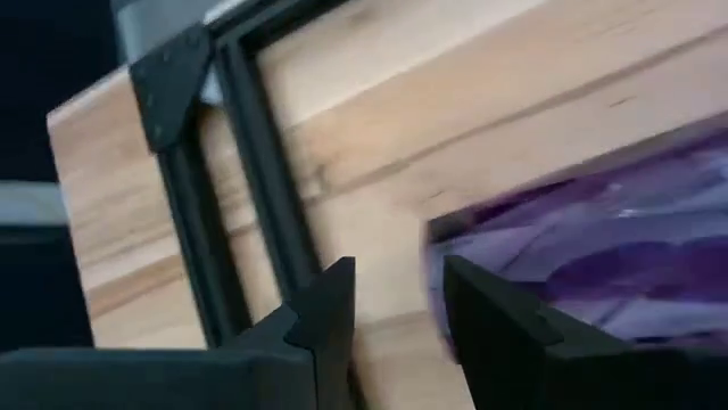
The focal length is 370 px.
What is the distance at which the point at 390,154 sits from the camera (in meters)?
0.198

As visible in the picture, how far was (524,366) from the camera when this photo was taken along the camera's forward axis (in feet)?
0.201

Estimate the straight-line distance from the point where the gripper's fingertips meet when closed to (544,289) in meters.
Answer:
0.082

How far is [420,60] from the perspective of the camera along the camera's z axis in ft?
0.637

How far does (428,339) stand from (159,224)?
0.613 ft

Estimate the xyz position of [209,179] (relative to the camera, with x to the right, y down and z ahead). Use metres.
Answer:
(-0.097, -0.018, 0.228)

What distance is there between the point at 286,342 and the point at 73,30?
145.0 centimetres

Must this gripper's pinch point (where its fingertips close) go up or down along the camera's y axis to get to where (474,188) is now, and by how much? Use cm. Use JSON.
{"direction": "up", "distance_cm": 2.9}

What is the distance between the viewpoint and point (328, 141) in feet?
0.685

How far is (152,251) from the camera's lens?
0.245 metres

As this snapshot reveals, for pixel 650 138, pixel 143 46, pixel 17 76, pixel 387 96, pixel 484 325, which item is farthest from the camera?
pixel 143 46

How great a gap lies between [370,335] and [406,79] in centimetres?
13.8

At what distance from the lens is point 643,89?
0.163 m

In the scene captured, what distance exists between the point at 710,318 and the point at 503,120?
0.116 meters

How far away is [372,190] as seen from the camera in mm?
200

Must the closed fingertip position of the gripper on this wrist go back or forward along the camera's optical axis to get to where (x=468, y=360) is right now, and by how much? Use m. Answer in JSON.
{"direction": "back", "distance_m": 0.024}

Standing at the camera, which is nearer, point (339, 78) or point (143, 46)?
point (339, 78)

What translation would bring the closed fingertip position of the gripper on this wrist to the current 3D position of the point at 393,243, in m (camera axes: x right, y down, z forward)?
(0.004, -0.001, 0.085)

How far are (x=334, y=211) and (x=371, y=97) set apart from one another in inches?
2.58

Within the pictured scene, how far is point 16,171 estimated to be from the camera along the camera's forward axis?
862mm

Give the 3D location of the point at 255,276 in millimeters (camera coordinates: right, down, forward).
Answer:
(-66, 40, 217)

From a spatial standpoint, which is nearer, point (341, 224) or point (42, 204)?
point (341, 224)

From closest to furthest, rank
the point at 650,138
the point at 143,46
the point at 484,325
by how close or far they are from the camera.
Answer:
the point at 484,325 → the point at 650,138 → the point at 143,46

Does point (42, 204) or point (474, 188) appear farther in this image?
point (42, 204)

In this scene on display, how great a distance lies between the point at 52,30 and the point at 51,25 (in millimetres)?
13

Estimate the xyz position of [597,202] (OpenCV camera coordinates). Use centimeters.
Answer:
(9.8, -0.3, 15.5)

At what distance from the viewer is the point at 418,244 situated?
0.191m
